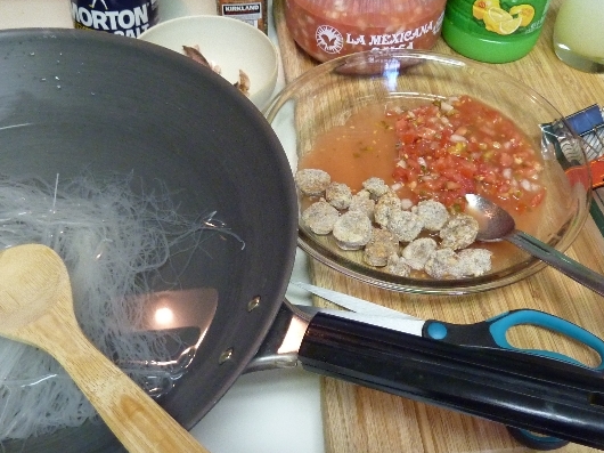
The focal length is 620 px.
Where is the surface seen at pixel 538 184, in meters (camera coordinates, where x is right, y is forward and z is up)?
(0.27, 0.69, 0.05)

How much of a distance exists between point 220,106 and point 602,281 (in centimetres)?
37

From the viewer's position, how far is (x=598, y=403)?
14.4 inches

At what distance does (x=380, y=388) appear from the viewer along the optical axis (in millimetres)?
401

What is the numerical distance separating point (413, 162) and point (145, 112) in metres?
0.30

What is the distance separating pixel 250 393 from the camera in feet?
1.69

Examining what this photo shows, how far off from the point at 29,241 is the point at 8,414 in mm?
157

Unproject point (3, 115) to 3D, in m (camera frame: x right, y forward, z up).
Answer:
(-0.30, 0.63, 0.11)

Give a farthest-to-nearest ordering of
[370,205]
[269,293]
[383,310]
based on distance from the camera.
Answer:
[370,205] → [383,310] → [269,293]

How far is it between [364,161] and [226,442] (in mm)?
352

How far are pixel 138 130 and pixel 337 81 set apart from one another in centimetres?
27

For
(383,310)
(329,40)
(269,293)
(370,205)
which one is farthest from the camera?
(329,40)

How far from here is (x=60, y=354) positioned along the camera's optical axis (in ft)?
1.44

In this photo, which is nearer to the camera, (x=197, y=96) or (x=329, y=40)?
(x=197, y=96)

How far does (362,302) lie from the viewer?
537 millimetres

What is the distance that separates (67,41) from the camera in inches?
23.1

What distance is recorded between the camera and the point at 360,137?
730 mm

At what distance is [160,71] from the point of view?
57cm

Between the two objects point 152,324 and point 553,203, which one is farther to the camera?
point 553,203

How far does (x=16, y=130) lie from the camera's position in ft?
2.06

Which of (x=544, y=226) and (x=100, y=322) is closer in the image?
(x=100, y=322)

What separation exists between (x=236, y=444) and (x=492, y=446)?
20 cm

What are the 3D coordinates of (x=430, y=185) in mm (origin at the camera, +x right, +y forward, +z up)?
(141, 675, 45)
